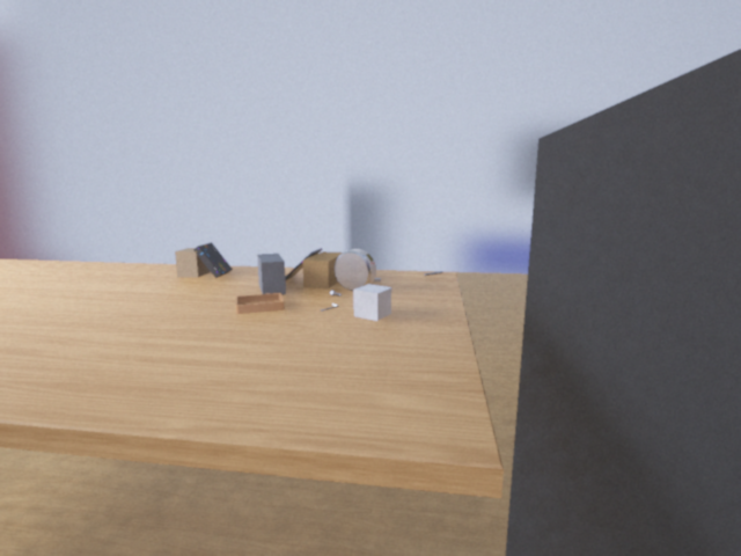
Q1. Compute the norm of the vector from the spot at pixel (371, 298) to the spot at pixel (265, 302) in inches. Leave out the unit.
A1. 8

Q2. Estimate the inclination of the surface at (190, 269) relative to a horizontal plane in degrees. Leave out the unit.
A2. 90

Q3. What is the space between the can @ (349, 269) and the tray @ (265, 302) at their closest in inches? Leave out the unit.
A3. 5

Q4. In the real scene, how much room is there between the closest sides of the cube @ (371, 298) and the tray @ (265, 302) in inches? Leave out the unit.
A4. 5

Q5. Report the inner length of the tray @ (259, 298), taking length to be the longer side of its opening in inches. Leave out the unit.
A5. 3

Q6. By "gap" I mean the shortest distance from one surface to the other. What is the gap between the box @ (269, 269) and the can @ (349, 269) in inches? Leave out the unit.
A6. 4

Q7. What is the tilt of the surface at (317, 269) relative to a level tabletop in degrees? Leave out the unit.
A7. 90

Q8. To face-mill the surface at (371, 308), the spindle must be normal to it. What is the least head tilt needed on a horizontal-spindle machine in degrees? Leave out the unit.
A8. 0

